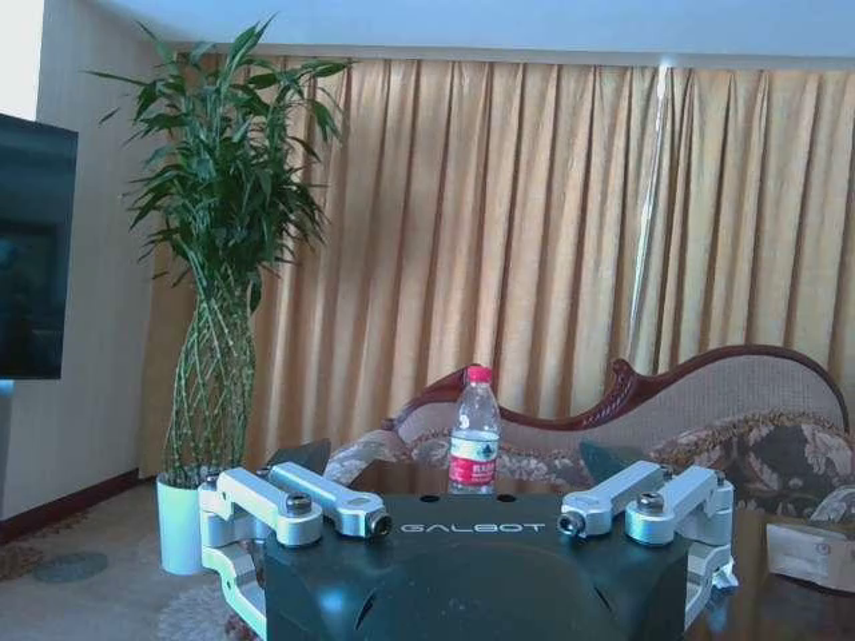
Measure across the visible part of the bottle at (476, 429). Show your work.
Actual span ≈ 5.5 cm
Edges: (455, 428), (498, 432)
Apparent span = √((498 - 455)² + (432 - 428)²) = 43 px
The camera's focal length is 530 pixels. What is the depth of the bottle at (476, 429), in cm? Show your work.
Distance = focal length · actual span / apparent span = 530 · 5.5 / 43 = 67.8 cm
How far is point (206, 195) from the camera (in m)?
1.948
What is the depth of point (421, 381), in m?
2.694
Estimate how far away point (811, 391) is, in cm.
187.8
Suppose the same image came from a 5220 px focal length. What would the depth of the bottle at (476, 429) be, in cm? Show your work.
Distance = focal length · actual span / apparent span = 5220 · 5.5 / 43 = 667.7 cm
